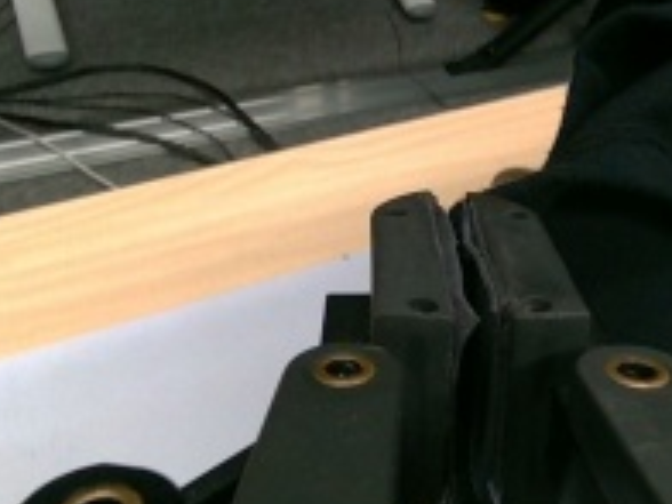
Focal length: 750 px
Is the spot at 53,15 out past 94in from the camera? no
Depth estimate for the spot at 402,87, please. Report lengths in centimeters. 146.2cm
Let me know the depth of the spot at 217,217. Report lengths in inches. 17.8in
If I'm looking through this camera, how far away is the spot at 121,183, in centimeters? 123.8cm
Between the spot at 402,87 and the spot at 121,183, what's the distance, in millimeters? 570mm
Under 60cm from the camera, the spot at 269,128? no
